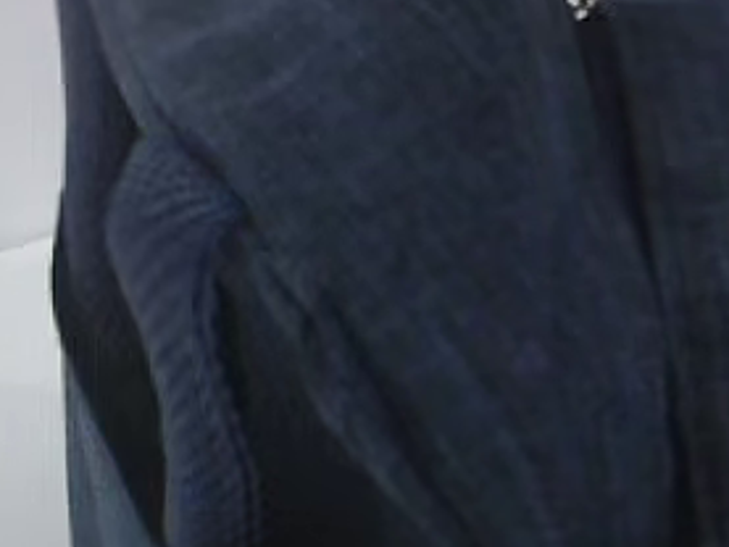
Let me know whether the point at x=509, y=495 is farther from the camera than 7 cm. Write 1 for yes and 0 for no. 1
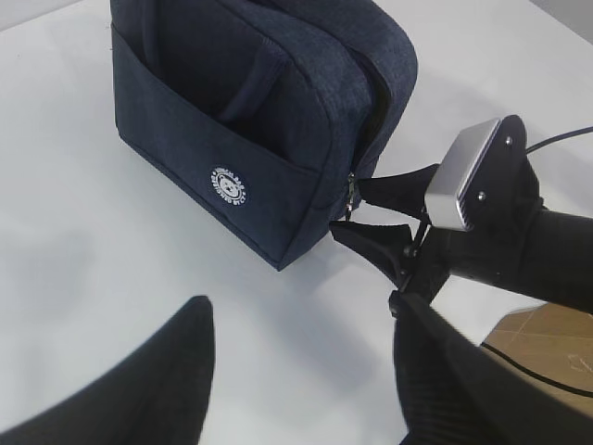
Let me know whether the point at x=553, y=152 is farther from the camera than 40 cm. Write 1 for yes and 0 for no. 1
